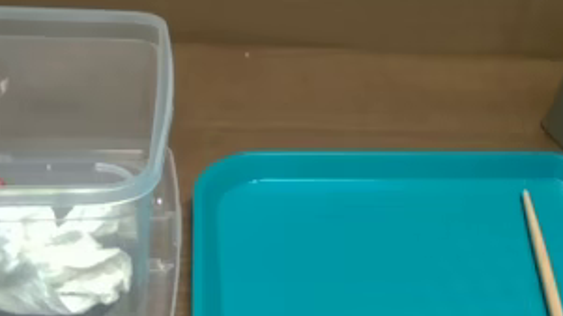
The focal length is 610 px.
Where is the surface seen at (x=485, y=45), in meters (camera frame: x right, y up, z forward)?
(0.211, 0.115, 0.637)

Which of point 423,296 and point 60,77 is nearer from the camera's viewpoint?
point 423,296

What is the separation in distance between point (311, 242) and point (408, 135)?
16.4 centimetres

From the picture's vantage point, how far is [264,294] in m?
0.324

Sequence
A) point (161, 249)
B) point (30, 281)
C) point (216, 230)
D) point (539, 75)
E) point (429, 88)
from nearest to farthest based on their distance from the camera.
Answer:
point (30, 281)
point (161, 249)
point (216, 230)
point (429, 88)
point (539, 75)

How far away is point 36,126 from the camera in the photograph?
400 mm

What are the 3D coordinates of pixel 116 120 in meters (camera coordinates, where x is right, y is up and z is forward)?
(-0.109, 0.024, 0.406)

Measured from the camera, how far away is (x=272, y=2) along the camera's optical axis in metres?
0.596

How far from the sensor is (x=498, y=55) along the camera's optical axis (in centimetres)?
64.3

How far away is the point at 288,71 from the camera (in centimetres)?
56.9

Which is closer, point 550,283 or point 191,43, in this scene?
point 550,283

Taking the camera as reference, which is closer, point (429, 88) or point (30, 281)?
point (30, 281)

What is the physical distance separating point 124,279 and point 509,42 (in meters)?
0.501

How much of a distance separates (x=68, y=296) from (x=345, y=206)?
18.7 centimetres

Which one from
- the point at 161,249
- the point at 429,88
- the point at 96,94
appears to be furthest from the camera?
the point at 429,88

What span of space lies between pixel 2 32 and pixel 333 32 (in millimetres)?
336

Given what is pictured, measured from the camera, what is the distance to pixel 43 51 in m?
0.375

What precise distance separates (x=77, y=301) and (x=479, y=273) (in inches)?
8.80

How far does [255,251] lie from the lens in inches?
13.86

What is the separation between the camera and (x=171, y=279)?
31.2 cm

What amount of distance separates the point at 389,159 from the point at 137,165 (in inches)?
6.80

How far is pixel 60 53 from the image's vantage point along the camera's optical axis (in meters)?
0.376

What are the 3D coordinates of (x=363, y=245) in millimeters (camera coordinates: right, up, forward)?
(50, -54, 365)
